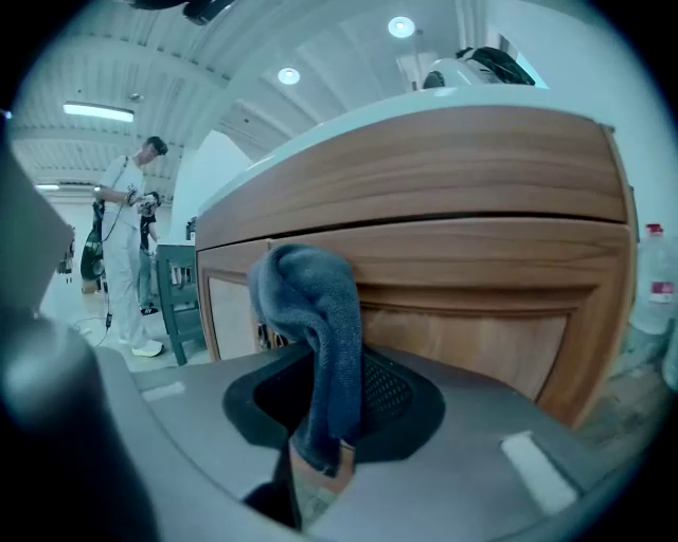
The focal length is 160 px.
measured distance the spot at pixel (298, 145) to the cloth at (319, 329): 15.8 centimetres
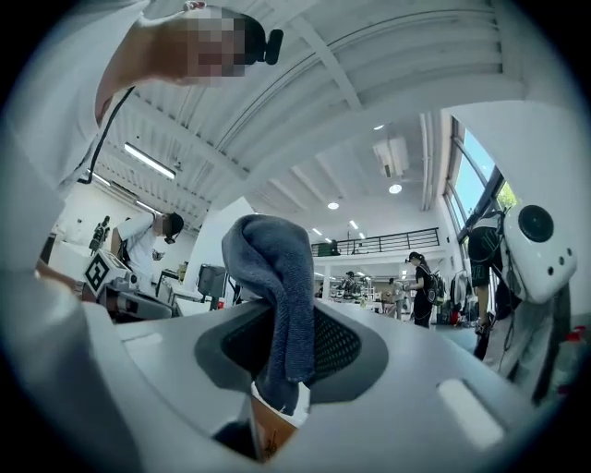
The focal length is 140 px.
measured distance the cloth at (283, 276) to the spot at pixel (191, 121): 245.0 centimetres
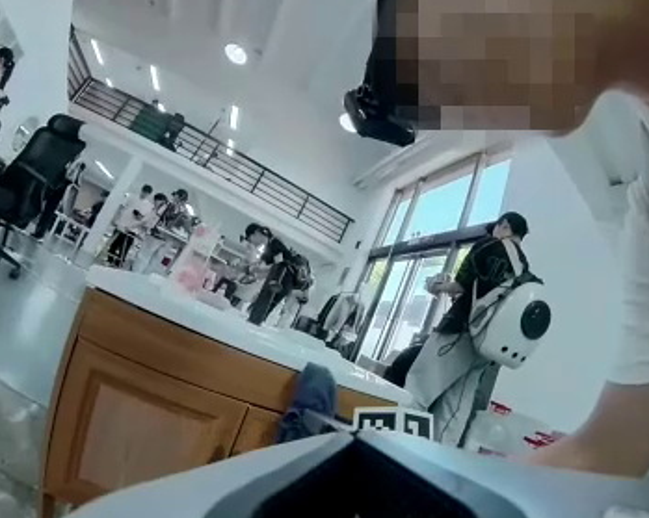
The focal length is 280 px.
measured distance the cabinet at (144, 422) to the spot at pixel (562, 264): 303.7 centimetres
